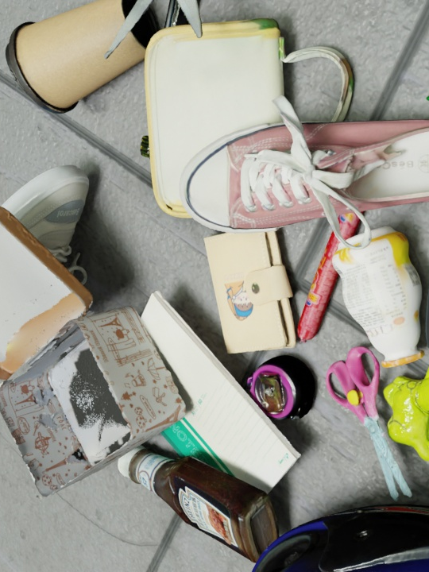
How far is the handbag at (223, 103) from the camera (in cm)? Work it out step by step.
Edges: (144, 99), (352, 99)
Real span ≈ 18.2 cm
Span in pixels = 352 - 144 = 208 px
Focal length ≈ 730 px
Depth = focal length * real span / span in pixels = 730 * 18.2 / 208 = 63.9 cm
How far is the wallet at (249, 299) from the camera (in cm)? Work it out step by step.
Edges: (241, 233), (265, 351)
Real span ≈ 11.1 cm
Span in pixels = sqrt((265 - 241)^2 + (351 - 233)^2) = 120 px
Depth = focal length * real span / span in pixels = 730 * 11.1 / 120 = 67.5 cm
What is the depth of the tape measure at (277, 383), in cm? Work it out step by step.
Edges: (247, 386), (316, 386)
Real span ≈ 6.3 cm
Span in pixels = 316 - 247 = 69 px
Depth = focal length * real span / span in pixels = 730 * 6.3 / 69 = 66.7 cm
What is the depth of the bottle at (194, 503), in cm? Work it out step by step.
Edges: (130, 451), (277, 538)
Real span ≈ 17.1 cm
Span in pixels = sqrt((277 - 130)^2 + (538 - 451)^2) = 171 px
Depth = focal length * real span / span in pixels = 730 * 17.1 / 171 = 73.0 cm
